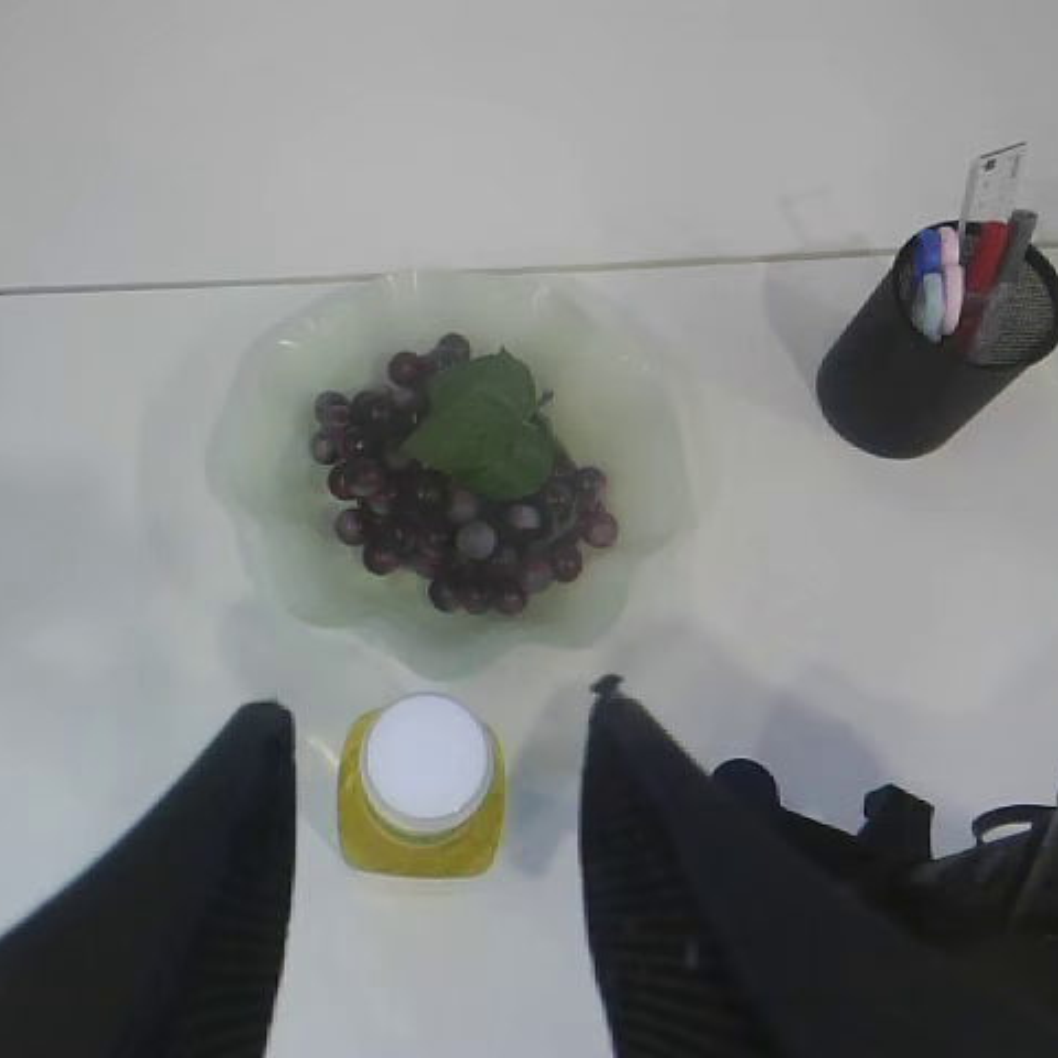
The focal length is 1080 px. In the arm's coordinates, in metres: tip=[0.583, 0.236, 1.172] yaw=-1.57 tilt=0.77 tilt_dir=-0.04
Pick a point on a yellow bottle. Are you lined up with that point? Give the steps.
Yellow bottle: pixel (424, 765)
Going straight down, the gripper lands at: (380, 917)
Offset right in the picture ≈ 0.009 m
Offset up in the picture ≈ 0.035 m
Picture right, in the arm's axes = (cos(yaw), sin(yaw)) = (cos(-1.57), sin(-1.57)) = (0.001, -1.000)
Picture up, in the arm's axes = (-sin(yaw), cos(yaw)) = (1.000, 0.001)
Move = offset right × picture right + offset up × picture up = 0.009 × (0.001, -1.000) + 0.035 × (1.000, 0.001) = (0.035, -0.009) m
Goal = tip + move = (0.583, 0.236) + (0.035, -0.009) = (0.618, 0.227) m
Length of the move = √(0.035² + (-0.009)²) = 0.036 m
Lined up (within 0.02 m)? 0.036 ≥ 0.02, so no
